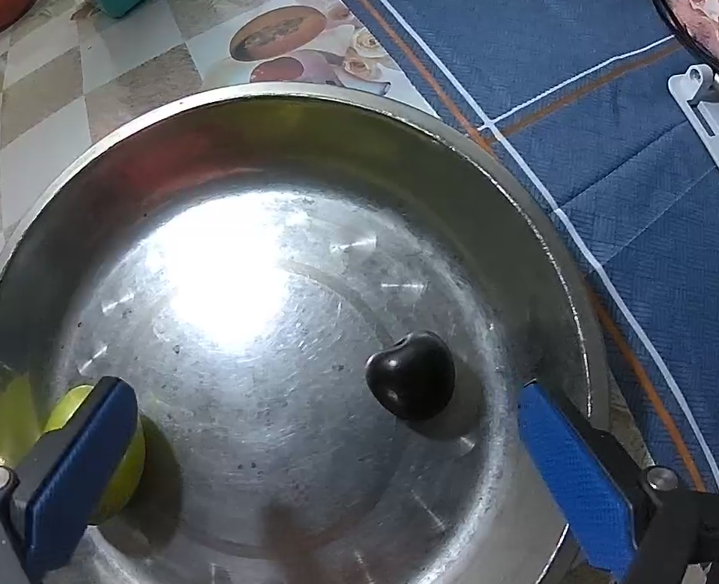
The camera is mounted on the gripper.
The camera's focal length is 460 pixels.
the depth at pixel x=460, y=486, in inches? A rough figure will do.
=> 6 in.
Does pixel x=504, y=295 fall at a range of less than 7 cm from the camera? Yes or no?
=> No
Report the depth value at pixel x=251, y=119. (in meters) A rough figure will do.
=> I'd estimate 0.17 m.
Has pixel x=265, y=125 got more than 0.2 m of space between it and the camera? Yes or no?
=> No
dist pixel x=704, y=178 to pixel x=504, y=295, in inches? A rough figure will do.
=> I'd say 5 in.
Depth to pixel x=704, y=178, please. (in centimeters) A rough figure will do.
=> It's roughly 18 cm from the lens.
